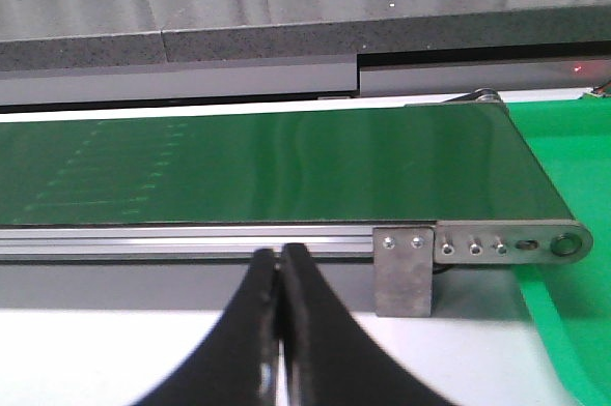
[request] The distance from the gripper fingertips to the silver side rail @ (156,240) is what? Give it in cm. Digits only.
[reply] 21.0
[request] How much further along its pointing direction must the tool tip go to reach the level of the metal bracket @ (466,244)? Give it in cm. Digits only.
[reply] 14.2
[request] How far do the arm's fingertips sit from the belt @ (259,169)? Give it in cm. Digits only.
[reply] 23.2
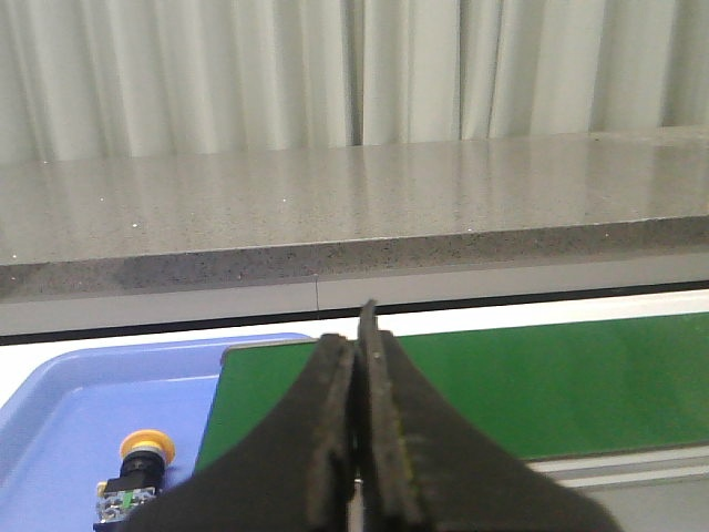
[request] The distance from the gripper fingertips to the blue tray @ (67,421) is what? Give it in cm. Digits only.
[reply] 44.8
[request] How much further along its pointing direction must the tool tip go to reach the level of the green conveyor belt @ (532,378)? Give it in cm. Digits only.
[reply] 22.9
[request] How far do the arm's fingertips sit from the button @ (139,476)? Give it in cm. Digits only.
[reply] 31.5
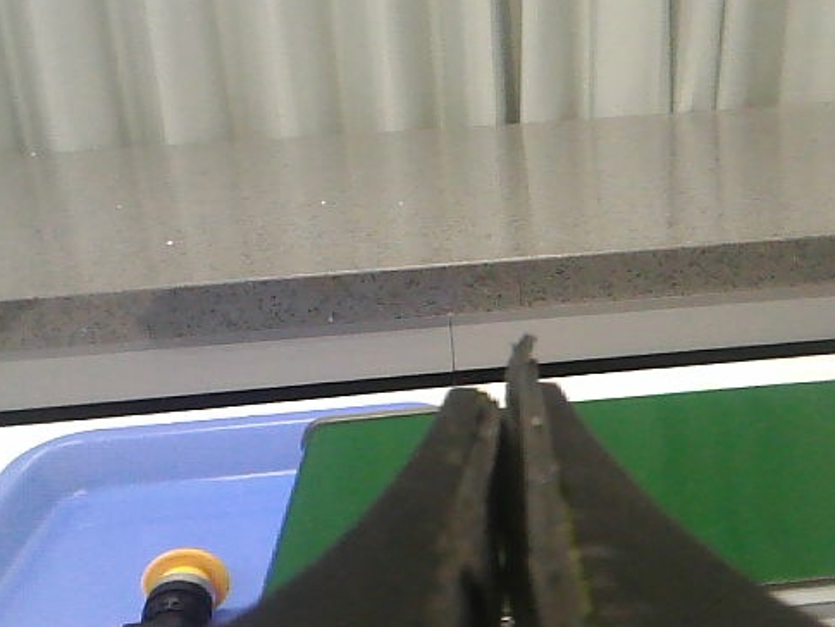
[request] The distance from the gripper fingertips to the button @ (179,595) is what? Give it in cm. Digits only.
[reply] 31.9
[request] How much further along its pointing direction must the tool tip go to reach the level of the blue tray @ (55,541)? Give it in cm. Digits only.
[reply] 28.7
[request] How far do the arm's fingertips sit from the green conveyor belt @ (775,472)? Give it in cm. Digits only.
[reply] 28.9
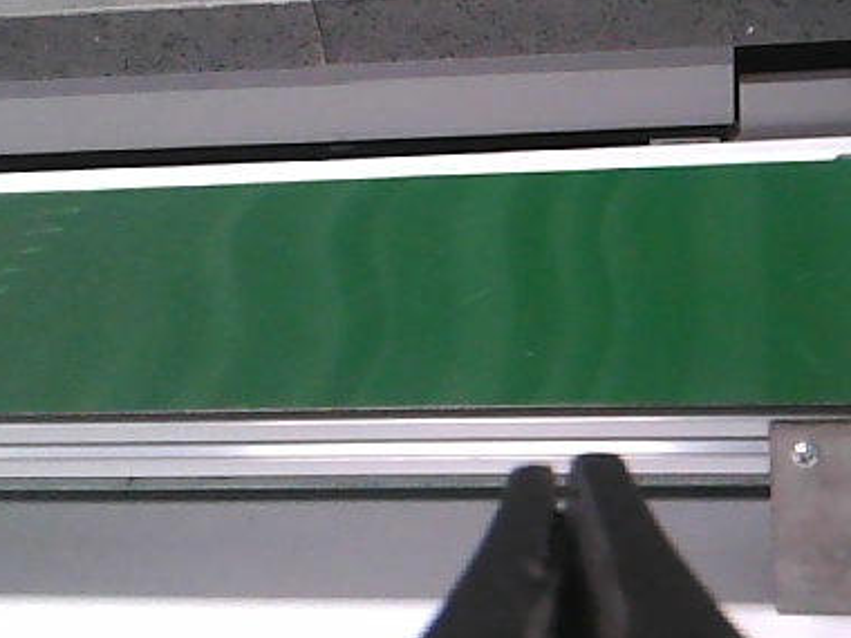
[request] The distance from the gripper fingertips to the metal bracket is what? Give it in cm. Digits only.
[reply] 19.6
[request] How much further along its pointing direction must the tool tip go to reach the level of the aluminium rail? Give it in cm. Digits only.
[reply] 17.3
